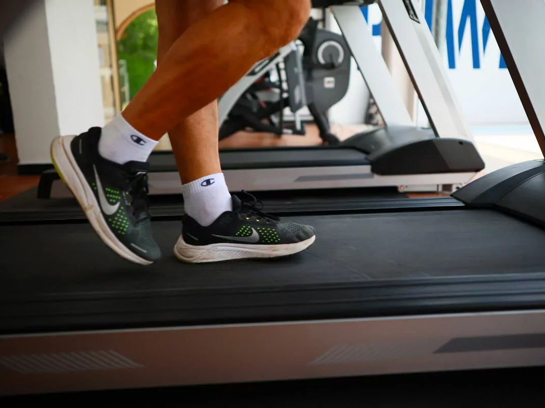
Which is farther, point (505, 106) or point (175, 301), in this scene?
point (505, 106)

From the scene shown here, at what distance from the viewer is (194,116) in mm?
1095

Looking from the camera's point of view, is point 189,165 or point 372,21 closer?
point 189,165

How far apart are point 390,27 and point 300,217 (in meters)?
1.56

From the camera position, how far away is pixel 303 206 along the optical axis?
5.61 ft

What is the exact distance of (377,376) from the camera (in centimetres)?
102

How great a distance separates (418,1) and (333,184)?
1077mm

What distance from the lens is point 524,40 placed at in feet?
5.30

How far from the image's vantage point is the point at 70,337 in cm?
84

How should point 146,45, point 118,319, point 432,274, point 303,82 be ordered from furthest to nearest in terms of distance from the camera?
point 146,45, point 303,82, point 432,274, point 118,319

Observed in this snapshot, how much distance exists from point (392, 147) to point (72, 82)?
2357 millimetres

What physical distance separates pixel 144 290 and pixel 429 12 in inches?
150

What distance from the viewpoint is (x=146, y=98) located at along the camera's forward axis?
889 millimetres

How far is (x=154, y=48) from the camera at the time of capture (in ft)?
25.1

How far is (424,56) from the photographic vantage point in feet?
8.53

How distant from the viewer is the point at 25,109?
326cm

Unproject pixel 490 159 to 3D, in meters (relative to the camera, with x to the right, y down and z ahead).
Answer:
(1.54, -0.31, 3.36)

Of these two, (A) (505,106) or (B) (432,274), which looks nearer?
(B) (432,274)

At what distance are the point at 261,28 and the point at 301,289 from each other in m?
0.50

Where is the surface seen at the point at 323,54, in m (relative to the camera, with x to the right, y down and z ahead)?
(0.50, -1.47, 4.69)

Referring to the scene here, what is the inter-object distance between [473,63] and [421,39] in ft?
4.60

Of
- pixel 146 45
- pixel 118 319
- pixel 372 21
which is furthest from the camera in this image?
pixel 146 45

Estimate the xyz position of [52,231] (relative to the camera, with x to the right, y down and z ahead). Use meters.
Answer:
(-0.67, 0.08, 1.46)
